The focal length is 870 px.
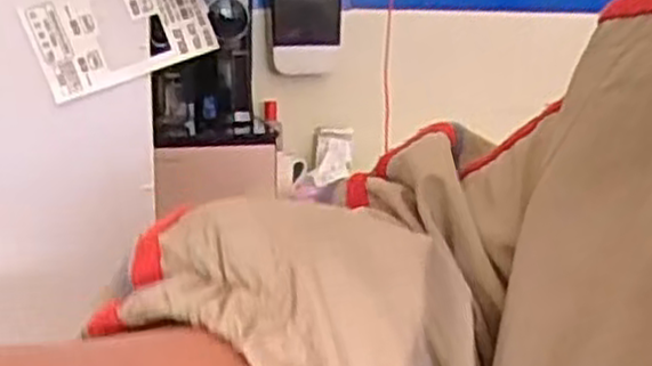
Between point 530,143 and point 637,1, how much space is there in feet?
0.205

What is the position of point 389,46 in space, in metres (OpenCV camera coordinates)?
(0.147, -0.315, 1.986)

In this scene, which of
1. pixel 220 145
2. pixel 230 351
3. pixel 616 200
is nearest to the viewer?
pixel 230 351

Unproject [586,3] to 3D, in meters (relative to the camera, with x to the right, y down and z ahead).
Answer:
(0.855, -0.589, 2.806)

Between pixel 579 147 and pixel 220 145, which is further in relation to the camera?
pixel 220 145

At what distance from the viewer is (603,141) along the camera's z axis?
26.9cm

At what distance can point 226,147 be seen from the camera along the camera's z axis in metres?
1.805

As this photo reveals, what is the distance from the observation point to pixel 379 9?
7.051ft

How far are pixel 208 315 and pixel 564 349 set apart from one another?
4.60 inches

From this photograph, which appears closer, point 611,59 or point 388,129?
point 611,59

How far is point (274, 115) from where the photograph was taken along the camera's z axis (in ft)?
6.570

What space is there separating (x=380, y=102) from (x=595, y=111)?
192.5cm

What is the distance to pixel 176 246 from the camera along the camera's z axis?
9.49 inches

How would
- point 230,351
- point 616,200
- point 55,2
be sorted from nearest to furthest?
point 230,351, point 616,200, point 55,2

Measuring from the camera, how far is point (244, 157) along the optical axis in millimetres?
1851

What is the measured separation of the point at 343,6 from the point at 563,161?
186.0 centimetres

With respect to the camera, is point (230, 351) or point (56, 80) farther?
point (56, 80)

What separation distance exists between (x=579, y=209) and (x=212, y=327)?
12.9 cm

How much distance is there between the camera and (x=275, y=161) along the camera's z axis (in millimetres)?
1922

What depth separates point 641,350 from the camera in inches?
9.66

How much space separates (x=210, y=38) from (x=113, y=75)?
46mm

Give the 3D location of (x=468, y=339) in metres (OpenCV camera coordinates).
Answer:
(0.047, 0.052, 0.285)

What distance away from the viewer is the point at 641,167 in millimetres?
259
